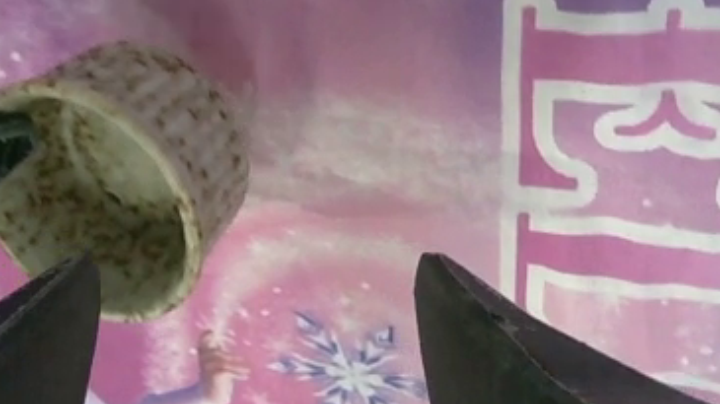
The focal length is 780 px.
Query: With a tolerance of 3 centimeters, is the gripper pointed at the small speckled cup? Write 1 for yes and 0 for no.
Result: 0
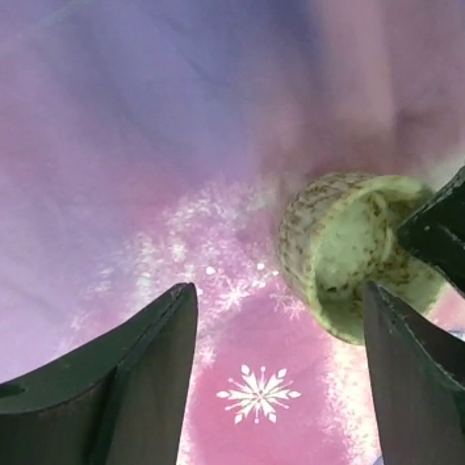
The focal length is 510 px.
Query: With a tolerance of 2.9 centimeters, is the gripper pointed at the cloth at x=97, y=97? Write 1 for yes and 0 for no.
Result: 0
